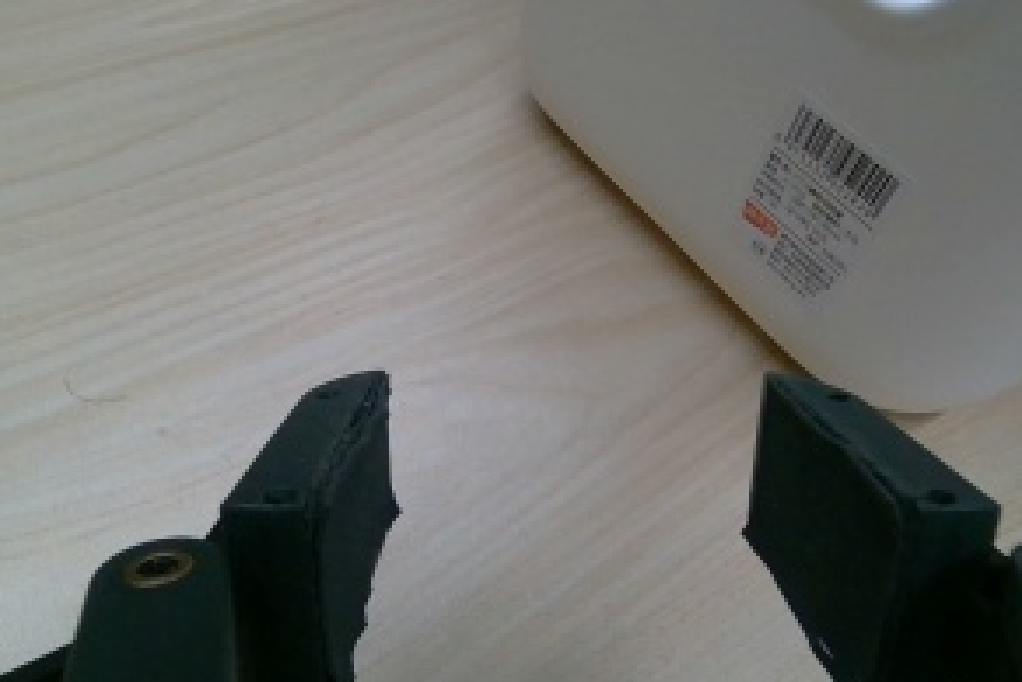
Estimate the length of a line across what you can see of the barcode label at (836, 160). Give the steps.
True size ≈ 2.3 cm
Edge pixels: (793, 125), (888, 202)
Size in pixels = √((888 - 793)² + (202 - 125)²) = 122 px
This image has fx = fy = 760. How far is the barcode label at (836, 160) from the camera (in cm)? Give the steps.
Distance = focal length · true size / size in pixels = 760 · 2.3 / 122 = 14.3 cm
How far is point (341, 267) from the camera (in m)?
0.194
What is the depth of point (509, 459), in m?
0.168
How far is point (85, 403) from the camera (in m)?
0.166
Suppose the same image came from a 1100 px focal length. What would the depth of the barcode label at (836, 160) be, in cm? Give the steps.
Distance = focal length · true size / size in pixels = 1100 · 2.3 / 122 = 20.7 cm
